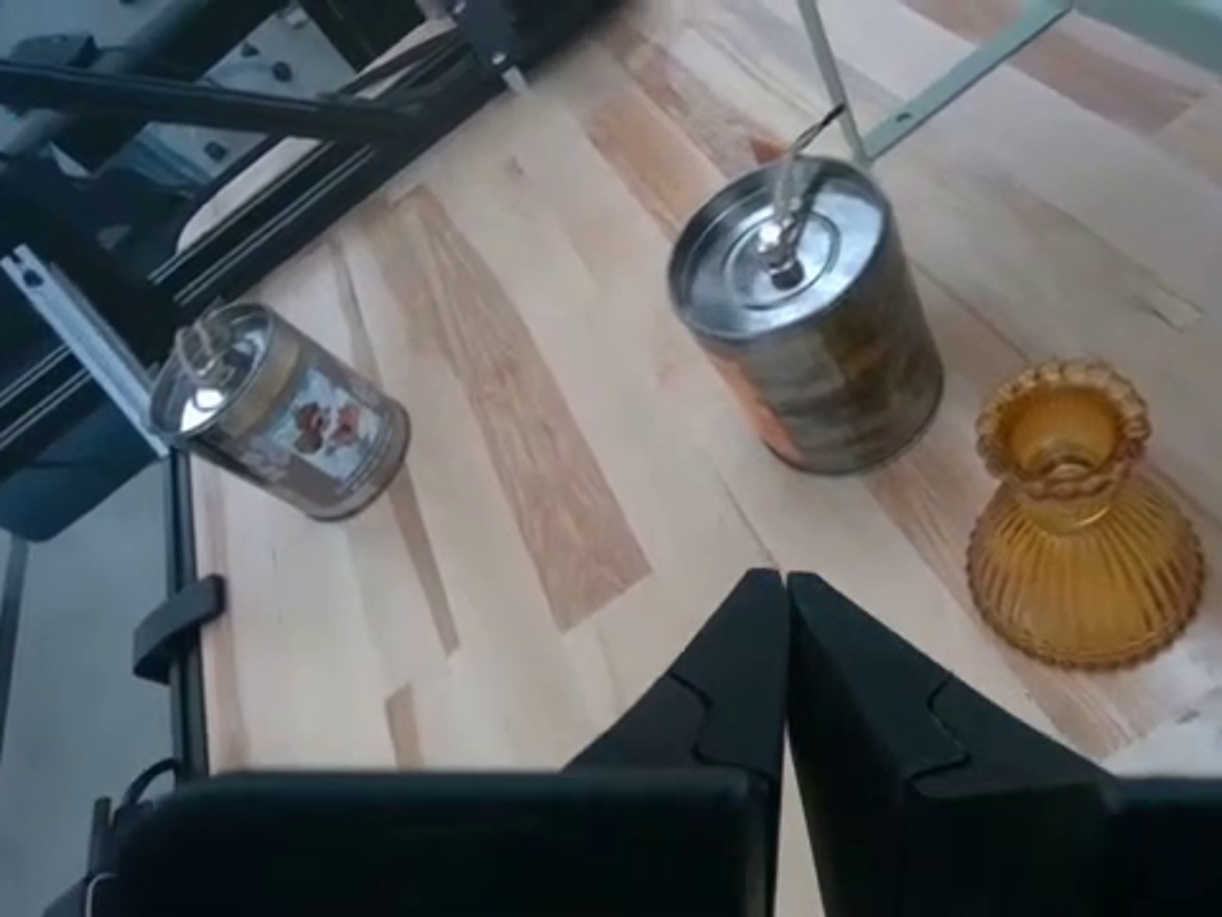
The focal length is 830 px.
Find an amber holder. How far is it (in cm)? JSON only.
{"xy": [1080, 520], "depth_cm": 20.9}
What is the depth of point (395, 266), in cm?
52.6
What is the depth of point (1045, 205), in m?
0.34
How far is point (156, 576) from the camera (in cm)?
46.9
